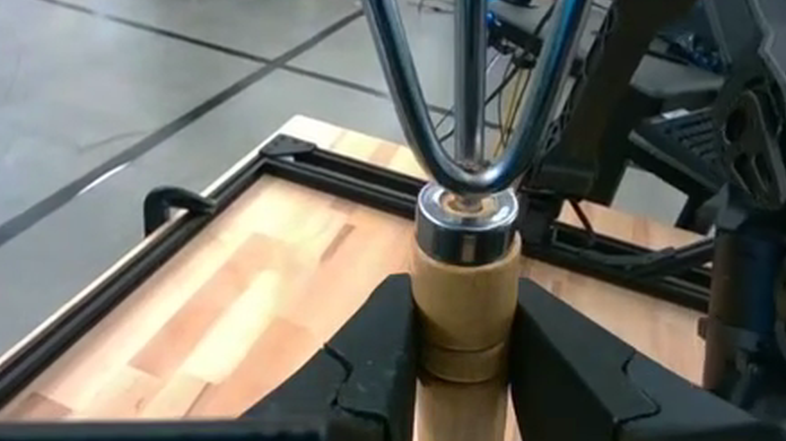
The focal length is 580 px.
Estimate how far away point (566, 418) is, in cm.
7.1
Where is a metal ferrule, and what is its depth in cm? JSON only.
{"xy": [465, 237], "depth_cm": 8.7}
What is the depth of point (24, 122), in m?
2.454
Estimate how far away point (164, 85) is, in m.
2.928
